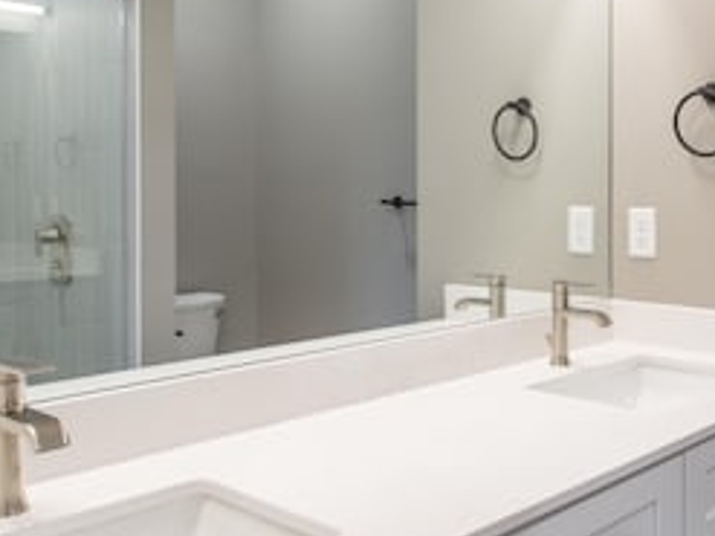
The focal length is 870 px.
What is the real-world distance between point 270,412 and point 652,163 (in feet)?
3.69

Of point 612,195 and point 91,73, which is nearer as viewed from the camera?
point 91,73

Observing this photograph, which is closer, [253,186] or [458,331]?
[253,186]

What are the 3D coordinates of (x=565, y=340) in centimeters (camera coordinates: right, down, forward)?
(47, 16, 191)

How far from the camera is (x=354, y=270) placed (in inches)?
66.7

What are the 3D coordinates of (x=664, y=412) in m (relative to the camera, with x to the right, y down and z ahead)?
(0.54, 0.25, 1.48)

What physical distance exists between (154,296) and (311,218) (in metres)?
0.33

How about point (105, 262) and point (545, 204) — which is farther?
point (545, 204)

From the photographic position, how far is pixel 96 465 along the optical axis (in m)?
1.30

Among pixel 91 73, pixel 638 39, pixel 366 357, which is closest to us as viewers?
pixel 91 73

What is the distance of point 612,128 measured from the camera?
214 cm

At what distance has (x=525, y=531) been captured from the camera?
108 centimetres

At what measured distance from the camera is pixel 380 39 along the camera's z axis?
1728 mm

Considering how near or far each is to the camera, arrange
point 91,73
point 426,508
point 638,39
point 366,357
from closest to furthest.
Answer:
1. point 426,508
2. point 91,73
3. point 366,357
4. point 638,39

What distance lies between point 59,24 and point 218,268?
1.46ft

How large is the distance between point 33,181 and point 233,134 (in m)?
0.35

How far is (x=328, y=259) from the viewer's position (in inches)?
64.8

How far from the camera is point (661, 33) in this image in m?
1.98

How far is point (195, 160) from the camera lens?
4.81ft

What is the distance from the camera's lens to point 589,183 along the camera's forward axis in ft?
6.97

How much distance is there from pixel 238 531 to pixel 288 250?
54cm

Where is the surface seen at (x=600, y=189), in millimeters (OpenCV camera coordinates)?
(620, -199, 2133)

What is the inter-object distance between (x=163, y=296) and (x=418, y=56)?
2.46 feet
